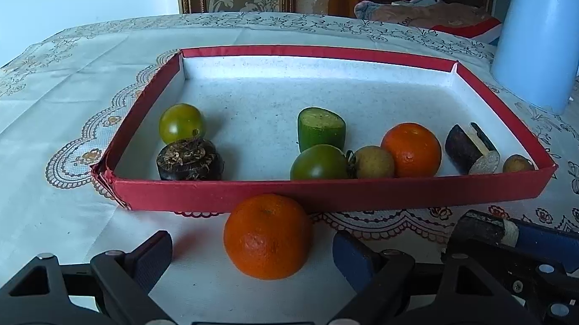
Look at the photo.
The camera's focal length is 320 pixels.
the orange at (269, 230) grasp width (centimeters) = 4.1
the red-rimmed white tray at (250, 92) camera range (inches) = 11.6
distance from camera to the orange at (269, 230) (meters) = 0.135
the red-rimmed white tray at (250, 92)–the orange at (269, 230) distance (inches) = 7.4
